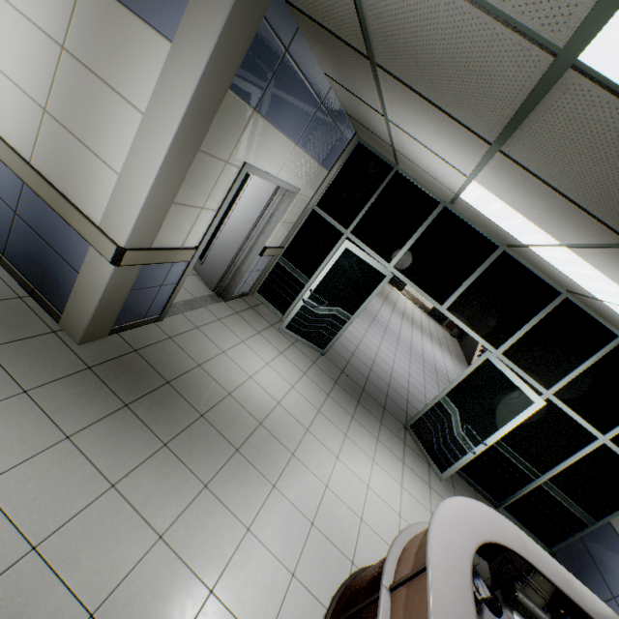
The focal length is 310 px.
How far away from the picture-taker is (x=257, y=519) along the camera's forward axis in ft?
8.81

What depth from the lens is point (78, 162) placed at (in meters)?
2.55

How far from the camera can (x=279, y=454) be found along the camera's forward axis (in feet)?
11.1

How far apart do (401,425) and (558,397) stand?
2417 millimetres

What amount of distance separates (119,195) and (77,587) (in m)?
2.58

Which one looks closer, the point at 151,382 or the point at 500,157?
the point at 500,157

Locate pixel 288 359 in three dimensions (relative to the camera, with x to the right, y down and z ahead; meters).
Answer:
(-0.34, 0.81, 5.00)

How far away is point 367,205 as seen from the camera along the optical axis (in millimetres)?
5051

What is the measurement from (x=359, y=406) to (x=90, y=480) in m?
3.86

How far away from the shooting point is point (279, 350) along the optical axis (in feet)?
16.5

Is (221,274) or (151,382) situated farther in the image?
(221,274)

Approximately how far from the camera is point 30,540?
5.89ft

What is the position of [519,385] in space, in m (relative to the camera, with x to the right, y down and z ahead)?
(3.04, 1.10, 4.47)

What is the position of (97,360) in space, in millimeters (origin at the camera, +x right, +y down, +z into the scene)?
(-2016, 482, 2939)

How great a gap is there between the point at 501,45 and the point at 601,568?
22.0 feet

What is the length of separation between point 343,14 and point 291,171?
2.24m

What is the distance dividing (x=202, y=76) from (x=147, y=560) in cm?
322

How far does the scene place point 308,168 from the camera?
4.30 m

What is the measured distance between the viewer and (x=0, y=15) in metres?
2.52

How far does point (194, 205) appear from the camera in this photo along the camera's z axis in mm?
2936

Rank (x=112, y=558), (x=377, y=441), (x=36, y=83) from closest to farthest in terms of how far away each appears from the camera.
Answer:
(x=112, y=558) → (x=36, y=83) → (x=377, y=441)

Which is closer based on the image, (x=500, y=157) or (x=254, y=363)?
(x=500, y=157)

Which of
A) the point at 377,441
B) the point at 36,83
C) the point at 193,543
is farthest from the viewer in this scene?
the point at 377,441
